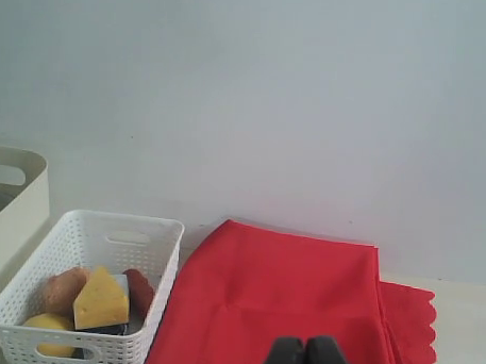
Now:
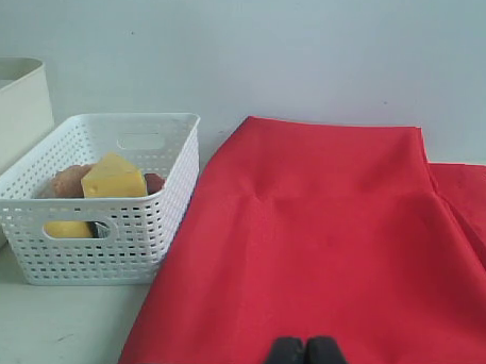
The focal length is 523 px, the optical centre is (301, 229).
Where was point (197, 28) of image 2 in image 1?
[191, 143]
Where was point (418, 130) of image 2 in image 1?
[375, 250]
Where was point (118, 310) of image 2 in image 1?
out of view
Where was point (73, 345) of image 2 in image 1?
out of view
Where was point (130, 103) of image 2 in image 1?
[121, 193]
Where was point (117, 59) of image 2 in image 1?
[115, 157]
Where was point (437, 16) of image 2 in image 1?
[402, 164]
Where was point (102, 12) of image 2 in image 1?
[107, 118]
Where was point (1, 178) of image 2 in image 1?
[2, 294]
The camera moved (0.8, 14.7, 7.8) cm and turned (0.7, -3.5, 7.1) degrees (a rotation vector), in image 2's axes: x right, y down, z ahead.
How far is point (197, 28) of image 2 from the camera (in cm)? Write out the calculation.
In image 1: (191, 143)
Lens distortion: small
Corrected for the turn = (191, 143) rotated by (-0.7, 3.5, -7.1) degrees = (215, 163)
Parallax in y = 163 - 28 = 135 px
Pixels from centre = 163 - 229 = -66 px
Depth = (focal length · move down - pixels from centre · move ahead) / parallax = (523 · 14.7 - (-66) · 7.8) / 135 = (7688.1 - (-514.8)) / 135 = 8202.9 / 135 = 60.8 cm
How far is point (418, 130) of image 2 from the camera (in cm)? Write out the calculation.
In image 1: (375, 250)
Lens distortion: small
Corrected for the turn = (375, 250) rotated by (-0.7, 3.5, -7.1) degrees = (410, 245)
Parallax in y = 245 - 130 = 115 px
Pixels from centre = 245 - 229 = 16 px
Depth = (focal length · move down - pixels from centre · move ahead) / parallax = (523 · 14.7 - 16 · 7.8) / 115 = (7688.1 - 124.8) / 115 = 7563.3 / 115 = 65.8 cm
